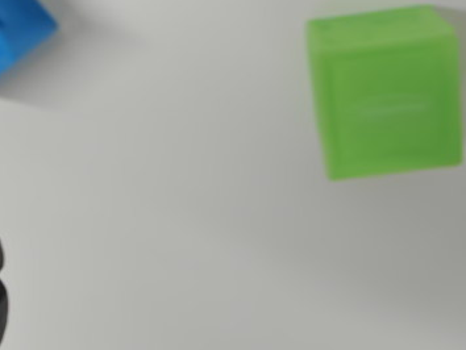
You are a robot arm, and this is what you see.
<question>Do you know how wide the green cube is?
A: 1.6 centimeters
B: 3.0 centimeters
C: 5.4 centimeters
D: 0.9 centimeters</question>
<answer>C: 5.4 centimeters</answer>
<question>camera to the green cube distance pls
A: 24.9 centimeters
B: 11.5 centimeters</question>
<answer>A: 24.9 centimeters</answer>
